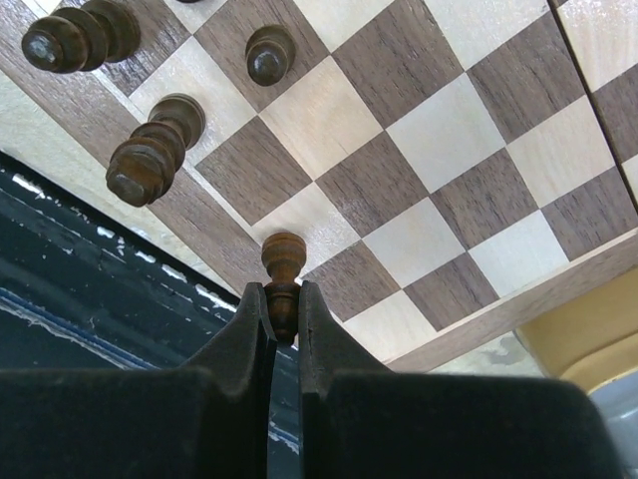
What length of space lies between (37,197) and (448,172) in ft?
0.544

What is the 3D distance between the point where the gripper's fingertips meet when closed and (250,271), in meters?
0.031

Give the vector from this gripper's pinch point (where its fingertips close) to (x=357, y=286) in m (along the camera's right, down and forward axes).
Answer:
(0.028, 0.002, 0.032)

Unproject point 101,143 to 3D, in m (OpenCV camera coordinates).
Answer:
(-0.075, -0.033, 0.145)

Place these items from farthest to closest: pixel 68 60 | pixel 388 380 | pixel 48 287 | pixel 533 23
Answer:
1. pixel 48 287
2. pixel 533 23
3. pixel 68 60
4. pixel 388 380

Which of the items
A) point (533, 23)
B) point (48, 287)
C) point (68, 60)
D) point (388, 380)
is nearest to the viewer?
point (388, 380)

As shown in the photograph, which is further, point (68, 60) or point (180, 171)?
point (180, 171)

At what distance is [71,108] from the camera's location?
0.453 ft

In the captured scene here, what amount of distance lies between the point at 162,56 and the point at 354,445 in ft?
0.438

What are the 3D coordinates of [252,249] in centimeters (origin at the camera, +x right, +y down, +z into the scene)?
(-2.6, 0.4, 17.0)

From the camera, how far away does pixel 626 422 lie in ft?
0.915

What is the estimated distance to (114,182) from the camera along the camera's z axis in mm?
95

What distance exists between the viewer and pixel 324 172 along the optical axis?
155 mm

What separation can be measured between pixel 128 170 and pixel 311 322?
5.5 cm

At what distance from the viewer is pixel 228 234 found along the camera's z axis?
0.165 meters

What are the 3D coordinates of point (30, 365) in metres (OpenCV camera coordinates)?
(-0.152, 0.066, 0.215)

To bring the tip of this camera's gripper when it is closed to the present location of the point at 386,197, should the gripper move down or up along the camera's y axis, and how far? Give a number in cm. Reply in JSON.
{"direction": "up", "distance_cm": 3.3}

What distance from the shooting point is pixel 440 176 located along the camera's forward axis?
0.158 metres

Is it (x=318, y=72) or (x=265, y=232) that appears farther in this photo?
(x=265, y=232)

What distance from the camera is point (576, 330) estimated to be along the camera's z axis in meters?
0.189

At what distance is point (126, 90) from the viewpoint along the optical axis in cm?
13.6

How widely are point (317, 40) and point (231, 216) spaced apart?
0.221ft

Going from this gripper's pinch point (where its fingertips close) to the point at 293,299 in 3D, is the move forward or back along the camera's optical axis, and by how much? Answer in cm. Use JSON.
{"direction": "back", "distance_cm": 2.4}

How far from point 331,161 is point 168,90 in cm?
5.9

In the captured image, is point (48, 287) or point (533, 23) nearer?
point (533, 23)

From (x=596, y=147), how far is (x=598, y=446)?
0.498ft

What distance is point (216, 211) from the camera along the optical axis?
6.30 inches
